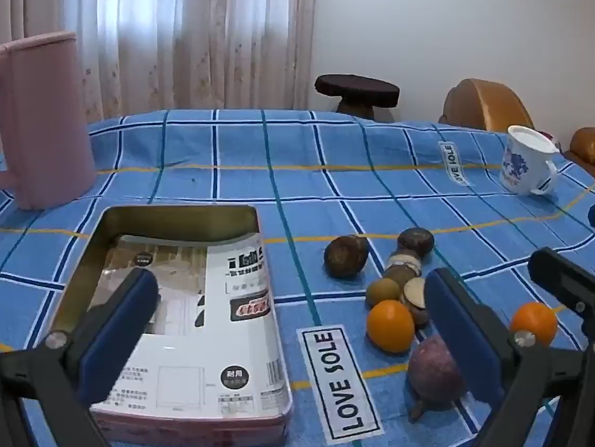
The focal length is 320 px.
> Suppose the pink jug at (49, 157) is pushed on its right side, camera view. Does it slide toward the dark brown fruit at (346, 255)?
no
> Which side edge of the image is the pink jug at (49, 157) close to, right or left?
left
